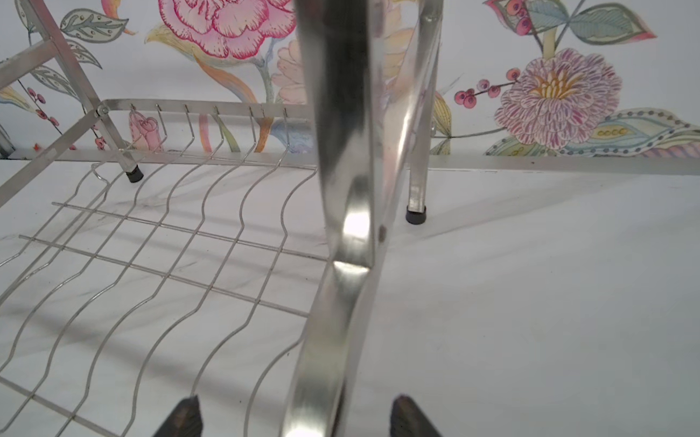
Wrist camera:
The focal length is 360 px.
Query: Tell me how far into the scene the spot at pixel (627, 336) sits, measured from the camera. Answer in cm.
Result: about 24.2 centimetres
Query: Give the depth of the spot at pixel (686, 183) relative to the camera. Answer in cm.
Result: about 31.8 centimetres
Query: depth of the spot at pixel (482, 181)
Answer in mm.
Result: about 337 millimetres
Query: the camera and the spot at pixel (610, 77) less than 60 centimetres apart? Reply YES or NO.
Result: YES
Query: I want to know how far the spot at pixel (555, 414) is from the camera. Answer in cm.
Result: about 21.5 centimetres
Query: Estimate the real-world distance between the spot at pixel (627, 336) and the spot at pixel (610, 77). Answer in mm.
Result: about 206 millimetres
